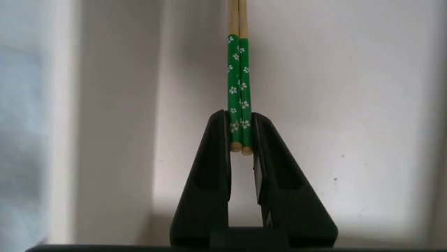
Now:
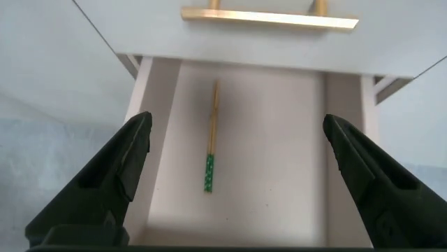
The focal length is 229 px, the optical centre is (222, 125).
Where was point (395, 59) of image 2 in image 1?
out of view
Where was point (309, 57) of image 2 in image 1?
out of view
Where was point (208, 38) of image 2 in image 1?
out of view
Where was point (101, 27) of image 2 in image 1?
out of view
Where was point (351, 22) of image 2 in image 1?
out of view
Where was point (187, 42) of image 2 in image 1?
out of view
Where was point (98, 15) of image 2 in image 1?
out of view
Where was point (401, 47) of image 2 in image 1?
out of view
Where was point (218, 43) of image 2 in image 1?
out of view
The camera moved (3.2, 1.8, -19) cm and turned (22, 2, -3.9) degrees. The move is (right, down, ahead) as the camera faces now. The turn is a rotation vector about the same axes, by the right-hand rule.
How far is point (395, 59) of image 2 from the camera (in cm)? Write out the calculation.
Same point in image 1: out of view, so can't triangulate
Depth ≈ 25.9 cm
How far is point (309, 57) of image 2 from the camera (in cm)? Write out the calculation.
Same point in image 1: out of view, so can't triangulate
Depth ≈ 27.3 cm
